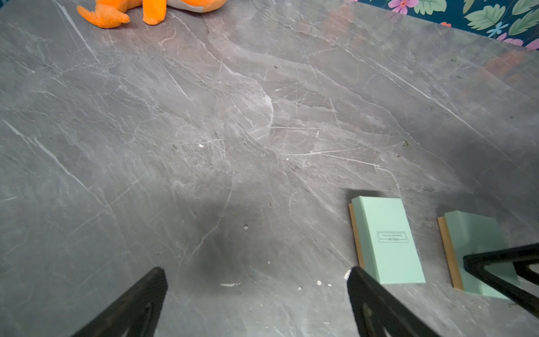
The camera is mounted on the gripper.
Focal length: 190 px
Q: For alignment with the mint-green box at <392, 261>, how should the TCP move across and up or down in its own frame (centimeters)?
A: right by 12.7cm, down by 6.9cm
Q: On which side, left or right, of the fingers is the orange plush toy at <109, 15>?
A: left
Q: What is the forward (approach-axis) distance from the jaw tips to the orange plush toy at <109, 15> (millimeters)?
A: about 255mm
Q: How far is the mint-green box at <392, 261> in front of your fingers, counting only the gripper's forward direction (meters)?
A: about 0.063m
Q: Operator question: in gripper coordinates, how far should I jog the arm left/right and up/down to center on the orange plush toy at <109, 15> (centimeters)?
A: left by 20.4cm, up by 14.6cm
